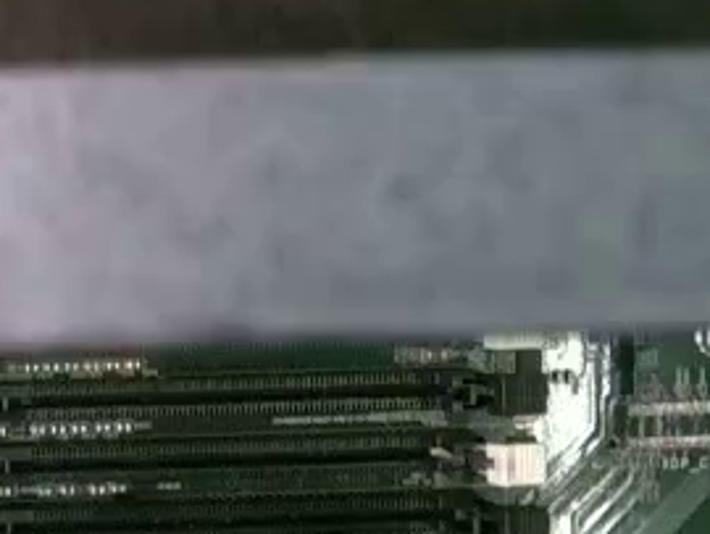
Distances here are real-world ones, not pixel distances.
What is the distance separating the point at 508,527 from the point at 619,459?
0.099 ft

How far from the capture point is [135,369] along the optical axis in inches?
6.59

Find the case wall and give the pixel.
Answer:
(201, 195)

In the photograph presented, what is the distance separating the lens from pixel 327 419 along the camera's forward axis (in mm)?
172

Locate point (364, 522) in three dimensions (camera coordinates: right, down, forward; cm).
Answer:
(0.1, 4.2, 17.3)

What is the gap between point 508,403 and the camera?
16.2 centimetres

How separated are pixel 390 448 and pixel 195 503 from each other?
3.3 centimetres

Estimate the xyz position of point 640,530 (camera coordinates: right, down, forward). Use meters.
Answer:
(0.047, 0.044, 0.183)

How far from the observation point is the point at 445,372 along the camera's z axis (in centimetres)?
17.3

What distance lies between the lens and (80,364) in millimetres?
165

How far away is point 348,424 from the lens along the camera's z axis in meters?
0.172

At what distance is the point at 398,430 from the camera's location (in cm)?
17.3

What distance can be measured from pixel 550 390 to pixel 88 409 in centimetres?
7.7

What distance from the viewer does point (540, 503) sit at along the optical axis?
0.163 meters
